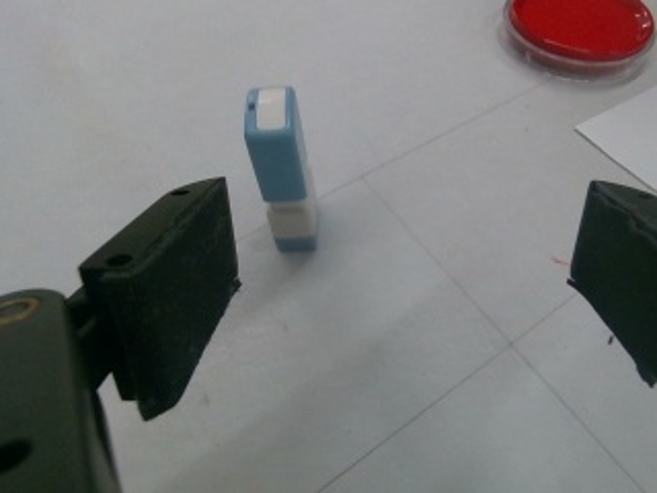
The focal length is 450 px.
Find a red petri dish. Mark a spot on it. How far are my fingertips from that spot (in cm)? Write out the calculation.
Where the fingertips would meet: pixel (395, 227), depth ≈ 10.8 cm
Red petri dish: pixel (586, 38), depth ≈ 22.9 cm
Forward = object depth - fingertip depth = 22.9 - 10.8 = 12.1 cm
Right of the fingertips ≈ 10.4 cm
Down from the fingertips ≈ -10.4 cm
Straight-line distance = sqrt(forward^2 + right^2 + down^2) = sqrt(12.1^2 + 10.4^2 + (-10.4)^2) = 19.0 cm
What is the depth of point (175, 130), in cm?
20.6
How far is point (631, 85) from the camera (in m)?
0.229
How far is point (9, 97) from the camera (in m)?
0.217
